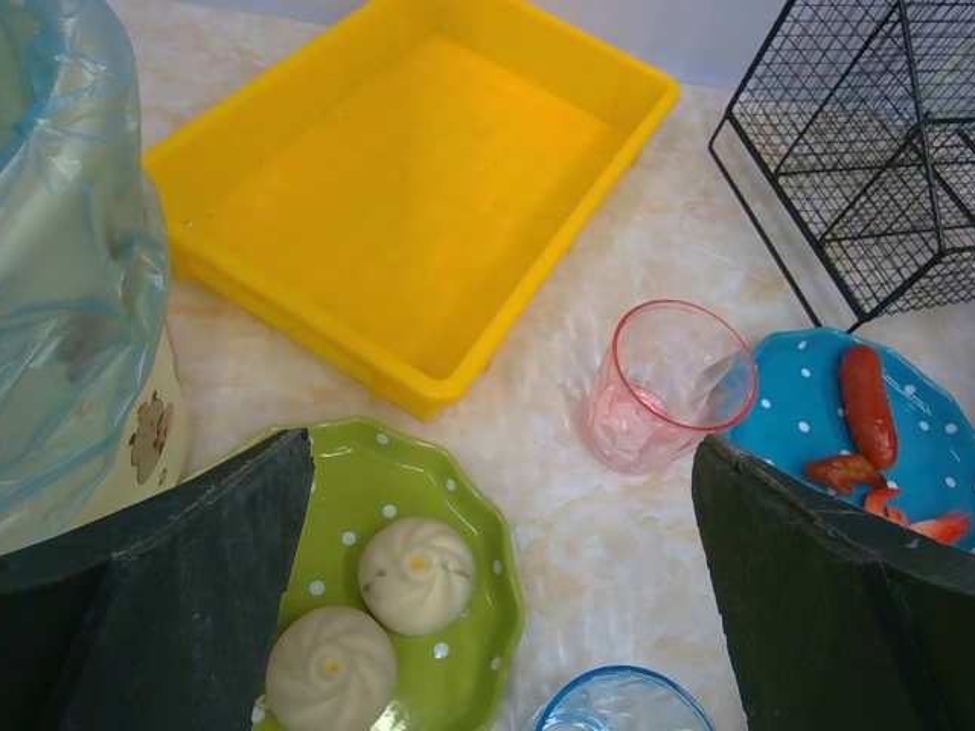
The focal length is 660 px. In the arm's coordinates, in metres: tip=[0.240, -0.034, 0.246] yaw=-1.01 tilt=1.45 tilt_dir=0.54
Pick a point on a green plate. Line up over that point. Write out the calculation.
Green plate: pixel (387, 478)
Going straight down, the gripper lands at: (418, 634)
Offset right in the picture ~ -0.023 m
Offset up in the picture ~ 0.086 m
Picture right, in the arm's axes = (cos(yaw), sin(yaw)) = (cos(-1.01), sin(-1.01)) = (0.532, -0.847)
Picture up, in the arm's axes = (-sin(yaw), cos(yaw)) = (0.847, 0.532)
Move = offset right * picture right + offset up * picture up = -0.023 * (0.532, -0.847) + 0.086 * (0.847, 0.532) = (0.061, 0.065) m
Goal = tip + move = (0.240, -0.034) + (0.061, 0.065) = (0.301, 0.031) m
Distance to move = sqrt(0.061**2 + 0.065**2) = 0.089 m
Lined up already (within 0.02 m)? 0.089 >= 0.02, so no
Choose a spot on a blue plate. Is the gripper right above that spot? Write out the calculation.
Blue plate: pixel (791, 430)
Going straight down, the gripper lands at: (418, 634)
Offset right in the picture ~ 0.246 m
Offset up in the picture ~ 0.143 m
Picture right, in the arm's axes = (cos(yaw), sin(yaw)) = (cos(-1.01), sin(-1.01)) = (0.532, -0.847)
Picture up, in the arm's axes = (-sin(yaw), cos(yaw)) = (0.847, 0.532)
Move = offset right * picture right + offset up * picture up = 0.246 * (0.532, -0.847) + 0.143 * (0.847, 0.532) = (0.252, -0.132) m
Goal = tip + move = (0.240, -0.034) + (0.252, -0.132) = (0.492, -0.166) m
Distance to move = sqrt(0.252**2 + (-0.132)**2) = 0.284 m
Lined up (within 0.02 m)? 0.284 >= 0.02, so no
